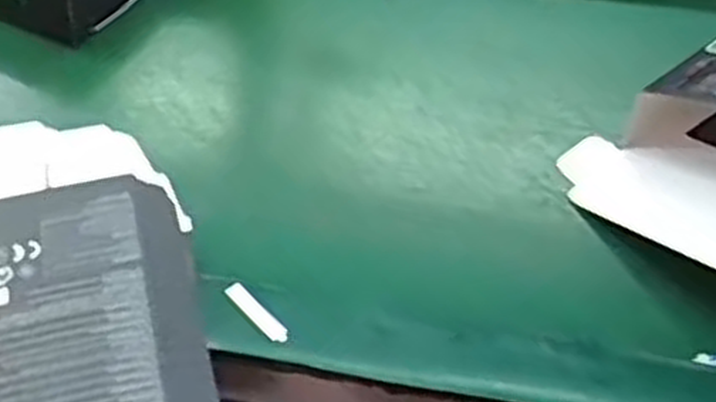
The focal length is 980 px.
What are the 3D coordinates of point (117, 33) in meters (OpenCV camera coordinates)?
(-0.194, -0.135, 0.773)

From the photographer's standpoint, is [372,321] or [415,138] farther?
[415,138]

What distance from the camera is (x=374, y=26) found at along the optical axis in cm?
80.5

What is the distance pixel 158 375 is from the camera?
0.49 metres

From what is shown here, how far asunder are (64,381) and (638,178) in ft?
1.35

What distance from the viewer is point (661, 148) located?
0.70 meters

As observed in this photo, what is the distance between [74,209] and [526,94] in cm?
36.5

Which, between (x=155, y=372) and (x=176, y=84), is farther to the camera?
(x=176, y=84)

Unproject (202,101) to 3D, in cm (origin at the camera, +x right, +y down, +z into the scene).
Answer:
(-11.7, -7.5, 72.9)

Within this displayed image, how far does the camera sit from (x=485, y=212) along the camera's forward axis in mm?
688

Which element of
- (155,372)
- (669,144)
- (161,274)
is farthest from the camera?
(669,144)

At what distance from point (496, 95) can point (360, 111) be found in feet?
0.35

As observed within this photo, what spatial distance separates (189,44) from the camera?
2.570 ft

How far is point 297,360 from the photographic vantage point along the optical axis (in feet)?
1.86

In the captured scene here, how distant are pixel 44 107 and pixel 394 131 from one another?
264 mm

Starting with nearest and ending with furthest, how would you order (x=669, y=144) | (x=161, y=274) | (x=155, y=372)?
(x=155, y=372) → (x=161, y=274) → (x=669, y=144)

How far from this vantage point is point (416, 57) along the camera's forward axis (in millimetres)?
774

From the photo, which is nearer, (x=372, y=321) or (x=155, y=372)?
(x=155, y=372)

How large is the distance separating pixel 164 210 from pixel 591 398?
27.2 cm

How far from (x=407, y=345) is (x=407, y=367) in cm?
2.2

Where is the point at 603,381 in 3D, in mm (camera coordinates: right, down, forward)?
(137, 100, 559)

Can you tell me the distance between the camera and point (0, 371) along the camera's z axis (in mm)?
489

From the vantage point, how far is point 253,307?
0.59m
